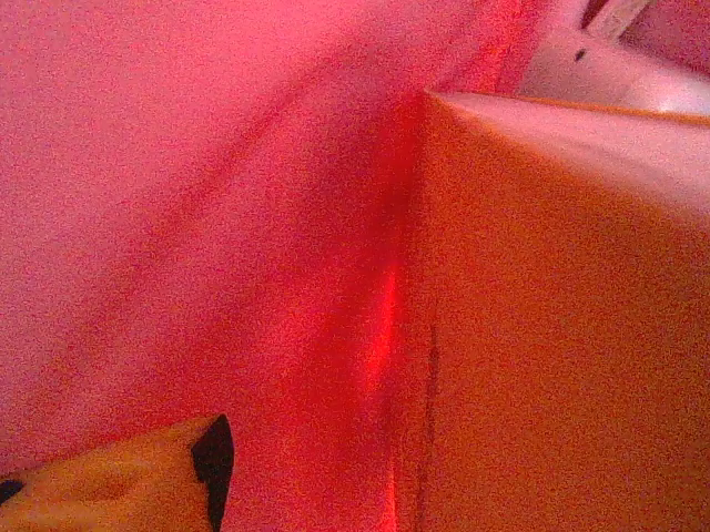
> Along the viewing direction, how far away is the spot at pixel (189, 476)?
The distance from the camera to the spot at pixel (189, 476) comes out to 7.3cm.
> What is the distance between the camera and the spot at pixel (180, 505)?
Measured from the camera, the spot at pixel (180, 505) is 7.0cm away.
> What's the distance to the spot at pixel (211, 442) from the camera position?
The spot at pixel (211, 442) sits 8.3cm from the camera.
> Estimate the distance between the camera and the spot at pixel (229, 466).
The camera is separated from the spot at pixel (229, 466) by 9.3cm.
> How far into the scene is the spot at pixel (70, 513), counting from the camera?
The spot at pixel (70, 513) has a depth from the camera of 5.8cm.
